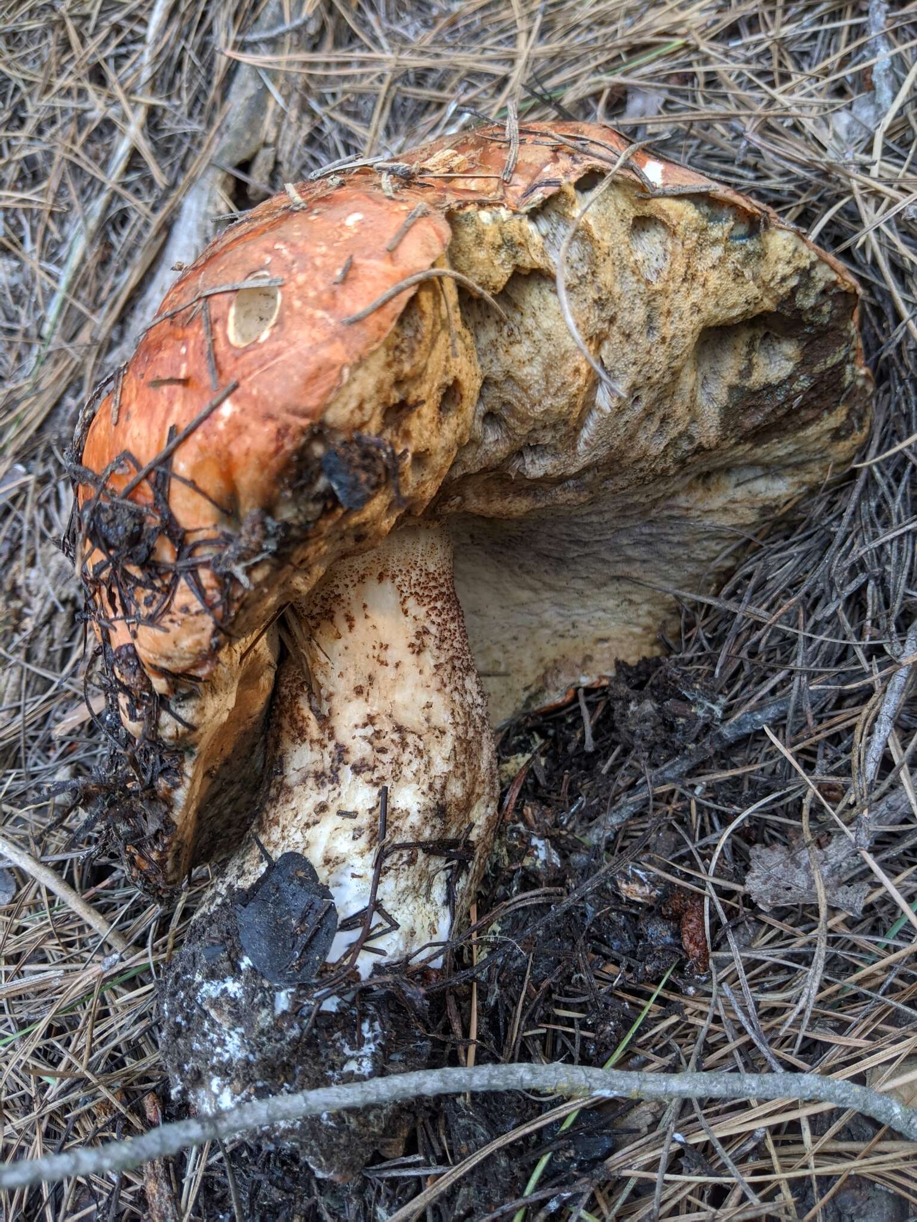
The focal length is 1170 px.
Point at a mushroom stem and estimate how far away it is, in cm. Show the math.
Location: (375, 742)
Edge pixels: (365, 973), (394, 533)
Span in the image = √((394 − 365)² + (973 − 533)²) = 441 px
Actual span ≈ 8.6 cm
Depth = focal length × actual span ÷ span in the image = 1170 × 8.6 ÷ 441 = 22.8 cm
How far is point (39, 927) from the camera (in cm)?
26.1
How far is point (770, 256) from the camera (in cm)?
22.0
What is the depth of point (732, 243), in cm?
21.5
